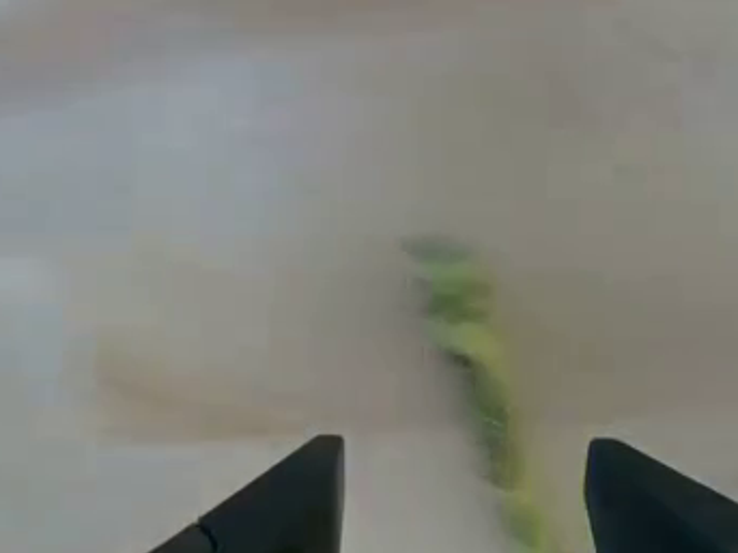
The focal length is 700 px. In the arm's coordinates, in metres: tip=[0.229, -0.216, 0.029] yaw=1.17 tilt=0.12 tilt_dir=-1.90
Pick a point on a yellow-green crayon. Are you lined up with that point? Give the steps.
Yellow-green crayon: at (487, 424)
Spot straight below the gripper: (482, 389)
Gap right in the picture ≈ 0.002 m
Gap up in the picture ≈ -0.008 m
Picture right, in the arm's axes = (cos(yaw), sin(yaw)) = (cos(1.17), sin(1.17)) = (0.390, 0.921)
Picture up, in the arm's axes = (-sin(yaw), cos(yaw)) = (-0.921, 0.390)
Move = gap right × picture right + gap up × picture up = 0.002 × (0.390, 0.921) + (-0.008) × (-0.921, 0.390) = (0.008, -0.001) m
Goal = tip + move = (0.229, -0.216) + (0.008, -0.001) = (0.237, -0.217) m
Distance to move = √(0.008² + (-0.001)²) = 0.008 m
Lined up (within 0.02 m)? 0.008 < 0.02, so yes
